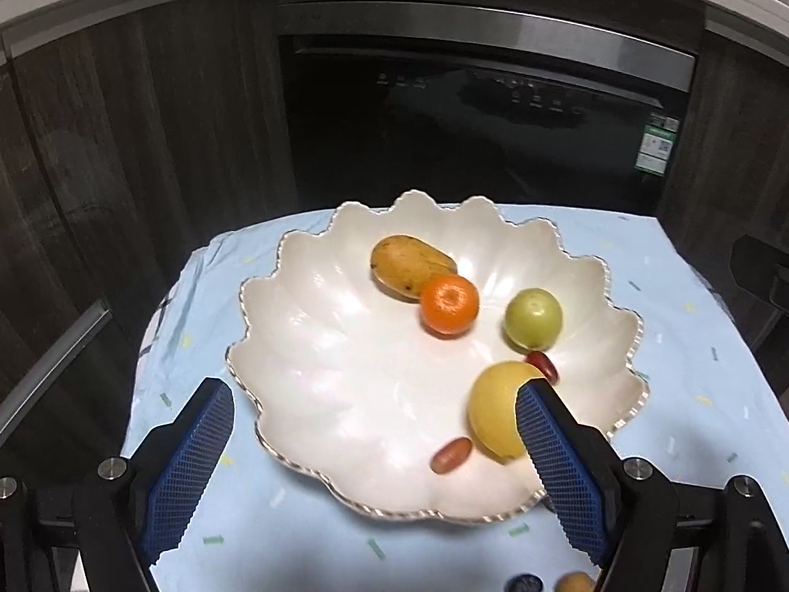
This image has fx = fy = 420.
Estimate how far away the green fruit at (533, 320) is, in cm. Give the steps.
Real size ≈ 4.9 cm
Opposite edges: (519, 349), (548, 291)
Size in the image = sqrt((548 - 519)^2 + (349 - 291)^2) = 65 px
Depth = focal length * real size / size in the image = 420 * 4.9 / 65 = 31.7 cm
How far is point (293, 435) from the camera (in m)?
0.232
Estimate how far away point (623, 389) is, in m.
0.231
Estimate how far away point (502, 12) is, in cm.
42.5
